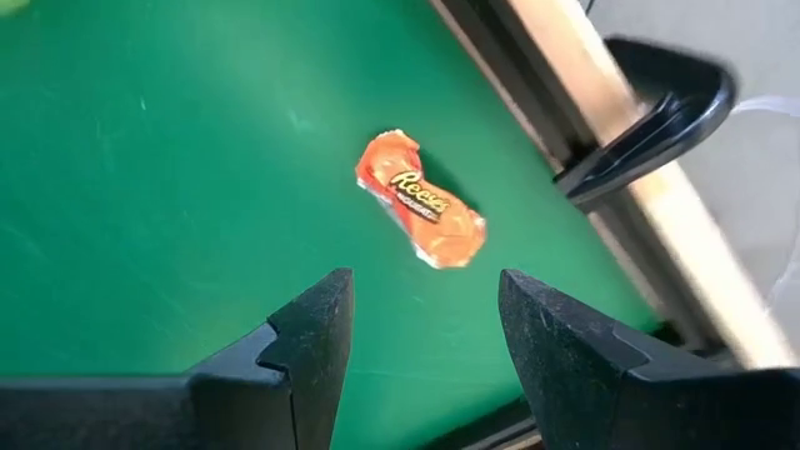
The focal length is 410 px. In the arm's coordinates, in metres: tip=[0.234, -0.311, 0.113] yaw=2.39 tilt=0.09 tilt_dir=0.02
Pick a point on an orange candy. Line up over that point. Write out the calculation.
Orange candy: at (420, 218)
Where the gripper would land: (431, 183)
Gap right in the image ≈ -0.005 m
Gap up in the image ≈ -0.017 m
Image right, in the arm's axes = (cos(yaw), sin(yaw)) = (cos(2.39), sin(2.39)) = (-0.731, 0.683)
Image up, in the arm's axes = (-sin(yaw), cos(yaw)) = (-0.683, -0.731)
Move = gap right × image right + gap up × image up = -0.005 × (-0.731, 0.683) + (-0.017) × (-0.683, -0.731) = (0.015, 0.009) m
Target = tip + move = (0.234, -0.311) + (0.015, 0.009) = (0.249, -0.302) m
Length of the move = √(0.015² + 0.009²) = 0.017 m
Lined up before the move (within 0.02 m)? 0.017 < 0.02, so yes
